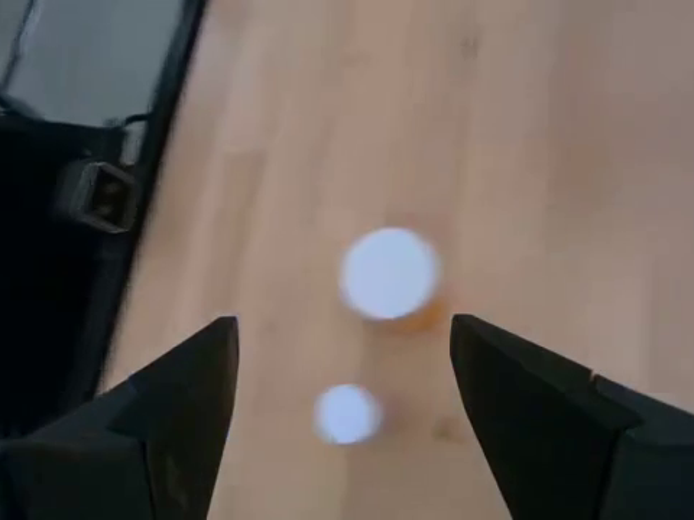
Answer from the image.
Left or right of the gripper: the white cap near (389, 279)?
right
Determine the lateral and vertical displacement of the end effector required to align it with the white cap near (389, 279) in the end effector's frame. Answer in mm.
27 mm right, 30 mm down
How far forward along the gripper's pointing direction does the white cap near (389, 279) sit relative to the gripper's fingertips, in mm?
104 mm
